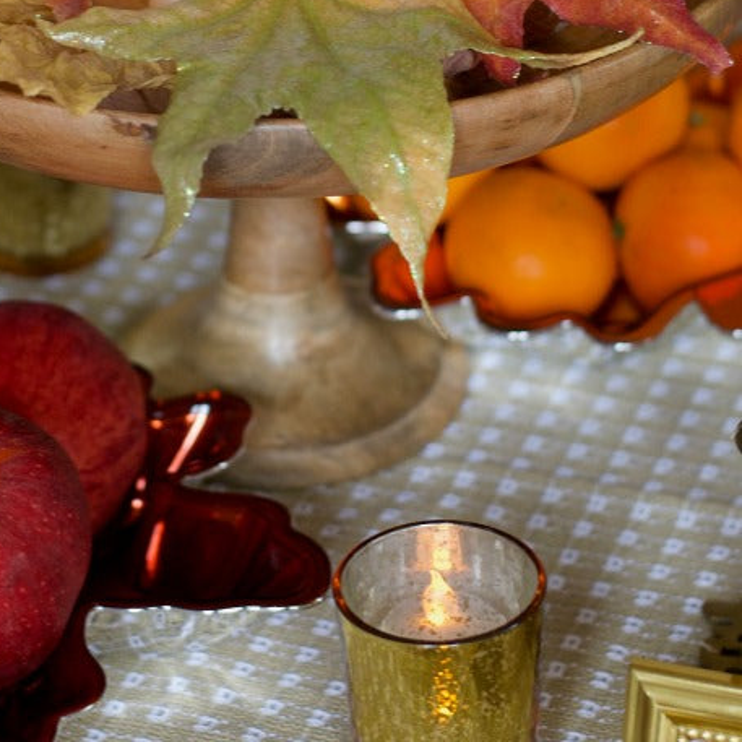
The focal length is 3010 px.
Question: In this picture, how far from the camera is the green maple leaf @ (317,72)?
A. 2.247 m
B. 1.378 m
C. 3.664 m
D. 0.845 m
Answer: D.

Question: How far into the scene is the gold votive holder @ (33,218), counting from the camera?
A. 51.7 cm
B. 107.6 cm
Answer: B.

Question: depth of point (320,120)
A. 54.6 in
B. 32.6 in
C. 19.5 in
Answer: B.

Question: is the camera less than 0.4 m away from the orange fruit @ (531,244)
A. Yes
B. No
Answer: B.

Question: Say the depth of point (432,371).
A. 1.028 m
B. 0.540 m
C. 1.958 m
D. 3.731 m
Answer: A.

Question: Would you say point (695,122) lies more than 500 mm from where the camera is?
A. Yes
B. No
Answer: A.

